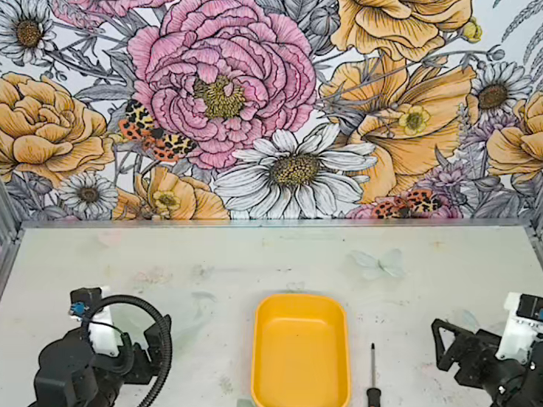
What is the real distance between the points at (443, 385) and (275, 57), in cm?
64.9
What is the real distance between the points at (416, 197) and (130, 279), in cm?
64.3
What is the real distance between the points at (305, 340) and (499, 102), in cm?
58.0
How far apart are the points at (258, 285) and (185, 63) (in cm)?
44.3
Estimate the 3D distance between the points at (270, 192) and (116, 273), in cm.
37.1
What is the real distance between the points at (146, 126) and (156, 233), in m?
0.25
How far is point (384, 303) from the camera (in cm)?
111.0
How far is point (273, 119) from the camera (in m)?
1.08
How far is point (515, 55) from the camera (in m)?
0.98
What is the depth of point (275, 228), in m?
1.26
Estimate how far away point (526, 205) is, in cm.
125.3
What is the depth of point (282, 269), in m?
1.16
